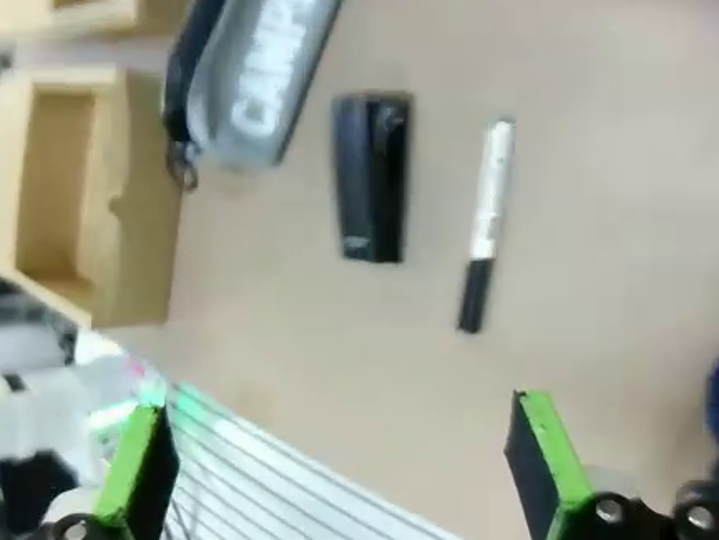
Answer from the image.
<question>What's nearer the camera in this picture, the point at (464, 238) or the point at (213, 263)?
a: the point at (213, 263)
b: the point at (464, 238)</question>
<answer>b</answer>
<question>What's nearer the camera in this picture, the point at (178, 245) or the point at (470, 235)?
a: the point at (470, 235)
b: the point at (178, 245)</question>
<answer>a</answer>
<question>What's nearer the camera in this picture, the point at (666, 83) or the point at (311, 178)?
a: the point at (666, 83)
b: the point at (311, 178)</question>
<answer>a</answer>
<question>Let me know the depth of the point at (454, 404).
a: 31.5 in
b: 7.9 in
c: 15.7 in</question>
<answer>c</answer>
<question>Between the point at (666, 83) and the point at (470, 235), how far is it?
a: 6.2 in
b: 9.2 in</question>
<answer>a</answer>
